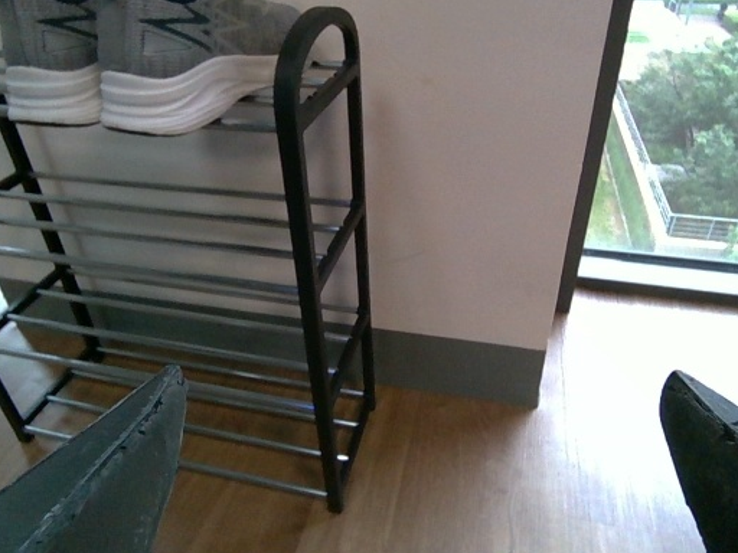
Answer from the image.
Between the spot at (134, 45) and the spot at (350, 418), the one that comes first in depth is the spot at (134, 45).
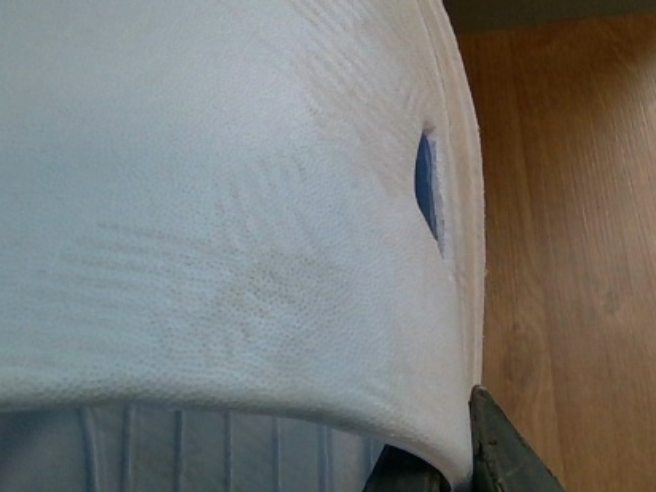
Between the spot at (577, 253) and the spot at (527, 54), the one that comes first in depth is the spot at (577, 253).
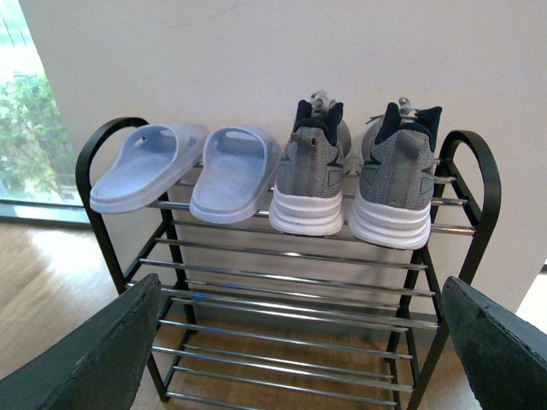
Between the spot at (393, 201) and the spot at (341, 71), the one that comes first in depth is the spot at (393, 201).
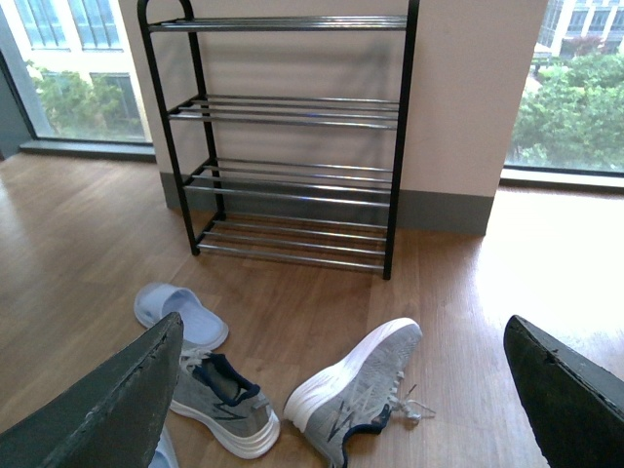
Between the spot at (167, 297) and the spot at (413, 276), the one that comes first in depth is the spot at (167, 297).
